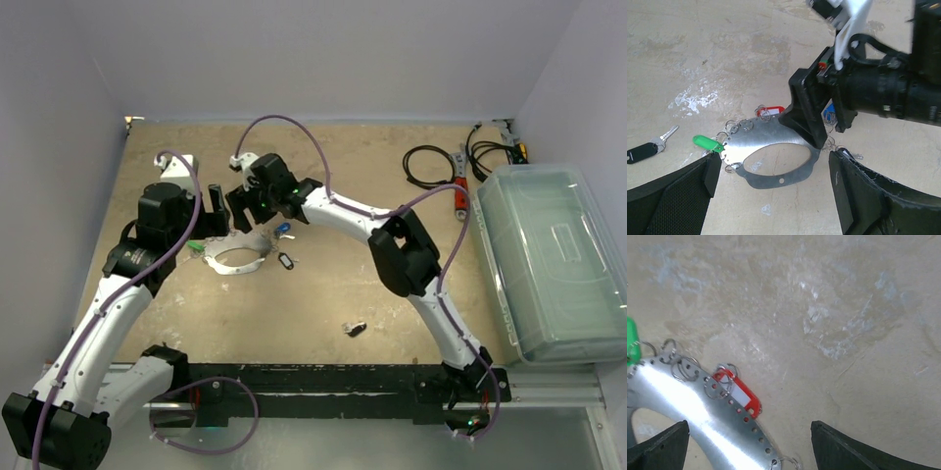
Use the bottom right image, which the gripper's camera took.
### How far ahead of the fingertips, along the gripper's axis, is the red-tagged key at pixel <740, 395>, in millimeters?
about 46 millimeters

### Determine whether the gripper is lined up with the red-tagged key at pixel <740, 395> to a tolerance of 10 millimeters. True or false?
false

